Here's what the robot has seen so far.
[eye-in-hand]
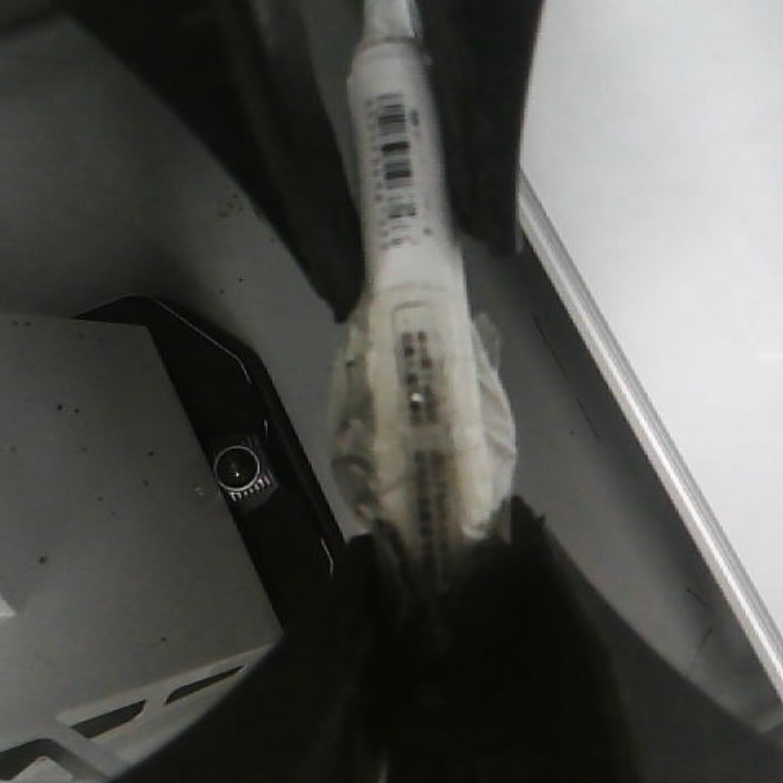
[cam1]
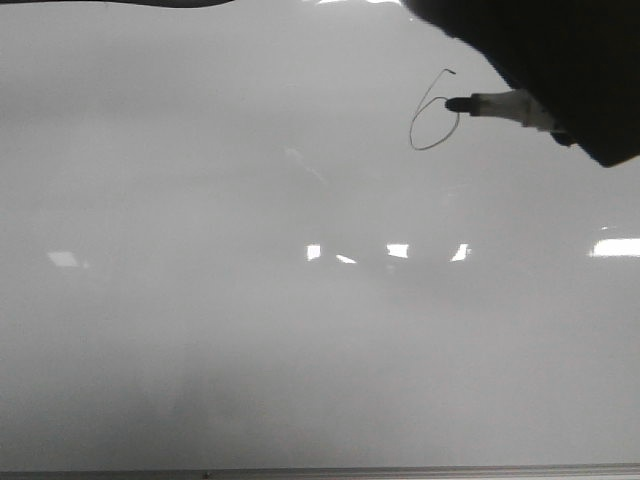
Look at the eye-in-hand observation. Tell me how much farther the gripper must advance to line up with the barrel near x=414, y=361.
1.0 centimeters
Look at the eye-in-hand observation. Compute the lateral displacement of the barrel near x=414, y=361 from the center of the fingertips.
Left by 0.7 centimeters
